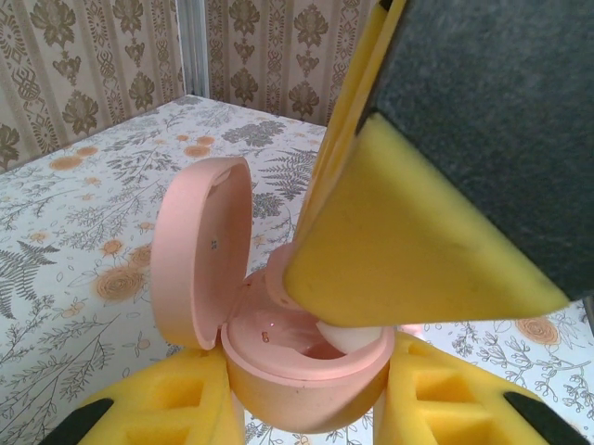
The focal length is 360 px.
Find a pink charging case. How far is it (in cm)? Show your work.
Position in the image: (298, 384)
Endpoints: (163, 201), (354, 419)
Size in pixels = √((354 − 163)² + (419 − 201)²) = 290 px
Physical size ≈ 5.7 cm
Depth = focal length × physical size ÷ size in pixels = 360 × 5.7 ÷ 290 = 7.1 cm
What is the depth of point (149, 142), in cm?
58.0
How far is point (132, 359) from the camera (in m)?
0.282
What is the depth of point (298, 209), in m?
0.466
